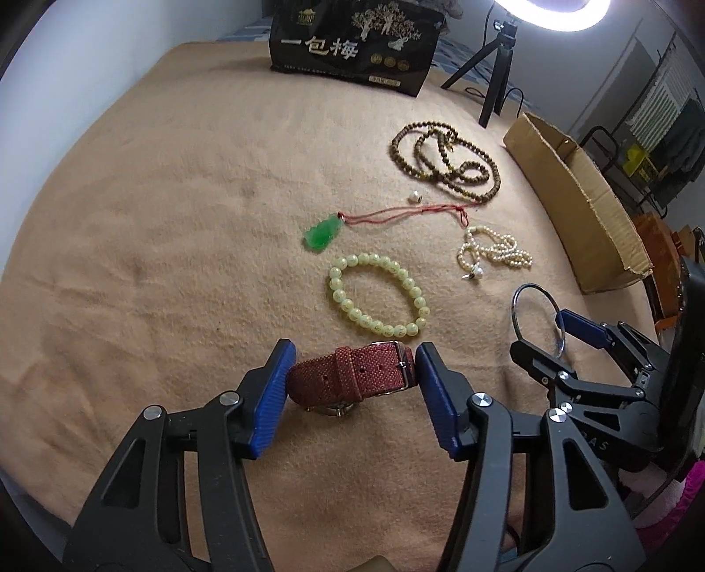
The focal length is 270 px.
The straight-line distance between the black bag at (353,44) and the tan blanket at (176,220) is 32.9 cm.
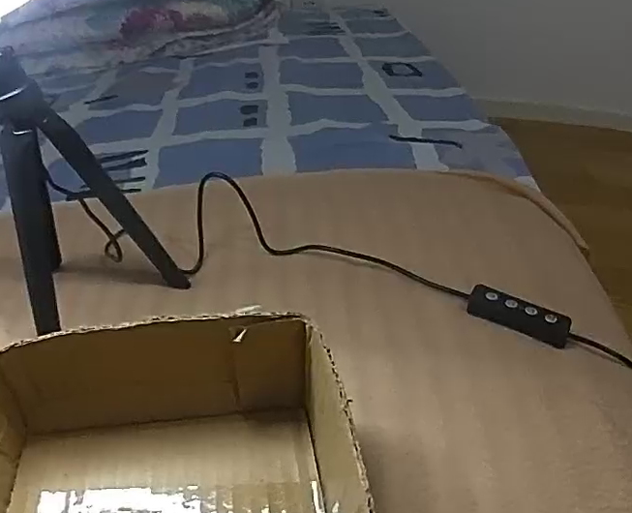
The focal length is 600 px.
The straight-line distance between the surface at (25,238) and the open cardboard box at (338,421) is 21.5 cm.
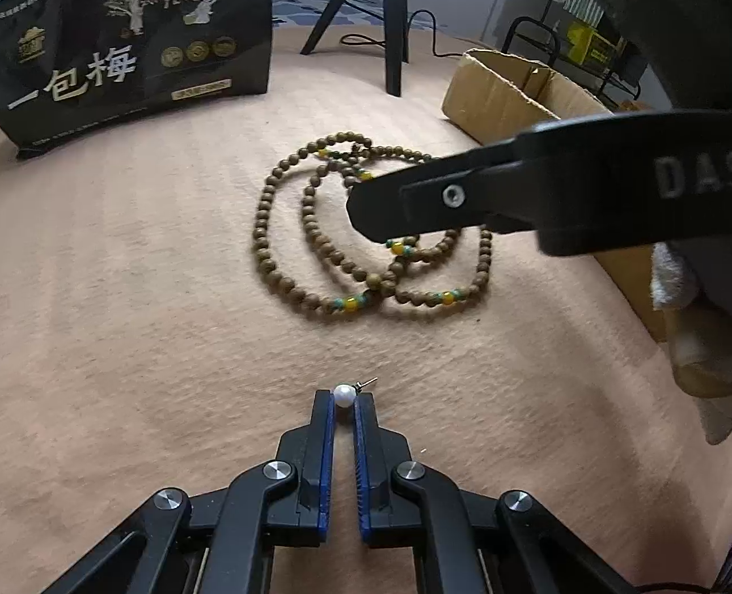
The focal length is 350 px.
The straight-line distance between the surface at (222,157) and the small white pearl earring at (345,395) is 15.5 cm.
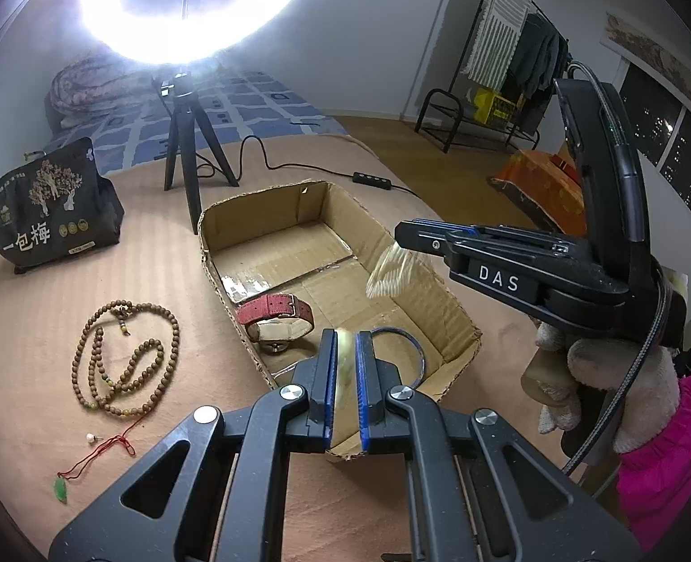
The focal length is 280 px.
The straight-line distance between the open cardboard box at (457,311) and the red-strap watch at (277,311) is 15.8 cm.
